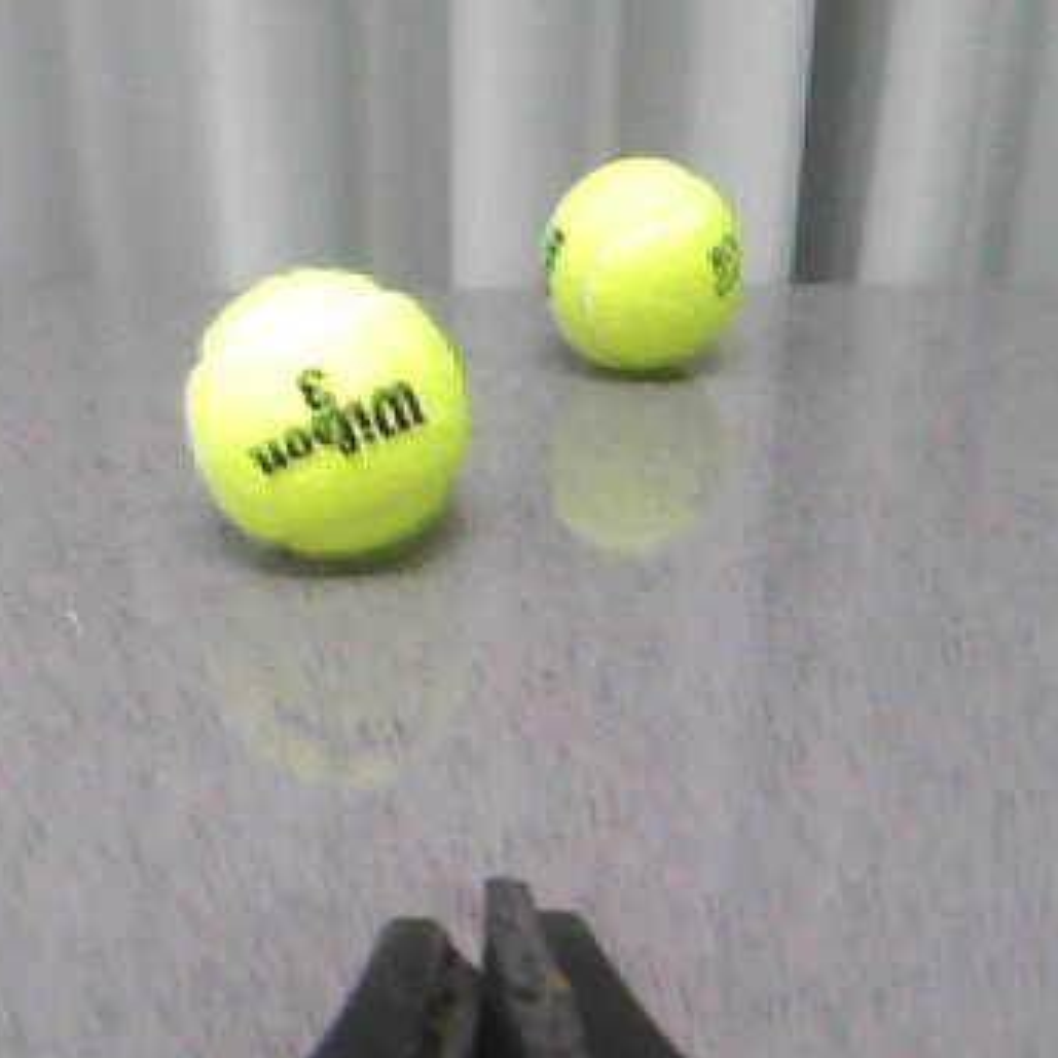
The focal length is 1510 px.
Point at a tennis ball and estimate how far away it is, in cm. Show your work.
Location: (640, 248)
Edges: (643, 158), (643, 368)
Size in the image = 368 − 158 = 210 px
Real size ≈ 6.7 cm
Distance from the camera = focal length × real size ÷ size in the image = 1510 × 6.7 ÷ 210 = 48.2 cm
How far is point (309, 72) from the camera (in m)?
0.602
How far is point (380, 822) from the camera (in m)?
0.272
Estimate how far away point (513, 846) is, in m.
0.265
